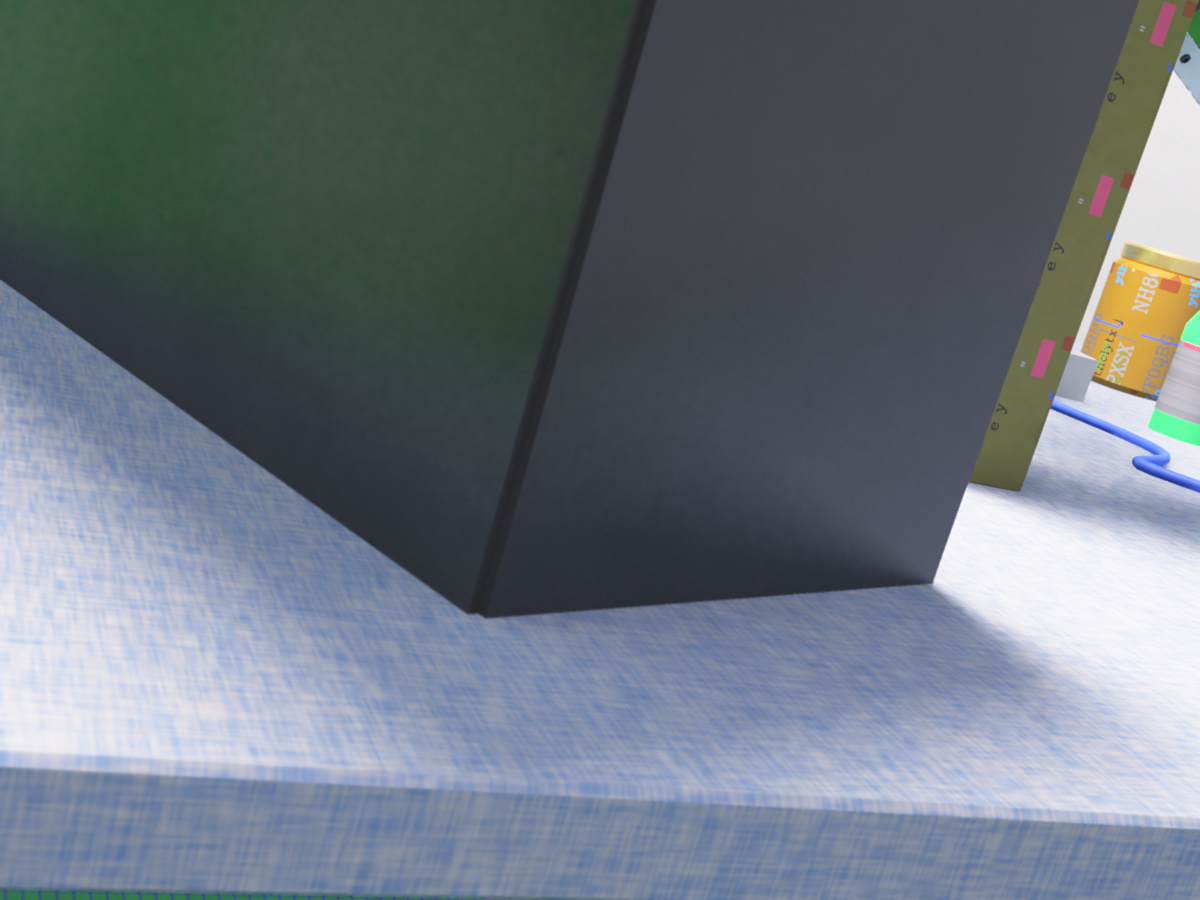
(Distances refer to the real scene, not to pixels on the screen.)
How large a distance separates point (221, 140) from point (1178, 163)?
3.124m

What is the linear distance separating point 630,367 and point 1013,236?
16.4 cm

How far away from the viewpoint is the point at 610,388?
36.8cm

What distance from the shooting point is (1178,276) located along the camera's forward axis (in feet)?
4.086

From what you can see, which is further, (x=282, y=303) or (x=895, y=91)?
(x=282, y=303)

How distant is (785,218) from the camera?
1.278ft

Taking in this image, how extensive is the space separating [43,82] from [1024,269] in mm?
353

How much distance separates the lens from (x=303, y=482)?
418mm

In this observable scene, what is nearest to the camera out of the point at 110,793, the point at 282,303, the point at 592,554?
the point at 110,793

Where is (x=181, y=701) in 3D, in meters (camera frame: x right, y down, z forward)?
(-0.080, 0.048, 0.284)

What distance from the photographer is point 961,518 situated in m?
0.626

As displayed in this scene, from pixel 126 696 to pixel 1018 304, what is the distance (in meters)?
0.319

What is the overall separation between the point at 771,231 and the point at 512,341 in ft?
0.258

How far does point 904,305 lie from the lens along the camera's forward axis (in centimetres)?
44.1

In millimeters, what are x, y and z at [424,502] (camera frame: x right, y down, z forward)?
(-45, 13, 380)

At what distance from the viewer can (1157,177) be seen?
322.9 cm

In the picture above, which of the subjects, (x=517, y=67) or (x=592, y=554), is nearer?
(x=517, y=67)

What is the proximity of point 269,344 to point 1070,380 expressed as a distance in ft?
2.699

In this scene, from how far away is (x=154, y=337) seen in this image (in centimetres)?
47.9

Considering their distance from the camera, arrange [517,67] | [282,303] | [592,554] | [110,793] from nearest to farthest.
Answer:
[110,793], [517,67], [592,554], [282,303]

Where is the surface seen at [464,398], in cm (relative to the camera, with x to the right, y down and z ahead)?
(-3.4, -1.3, 37.0)

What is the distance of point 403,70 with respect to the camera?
39.0 cm
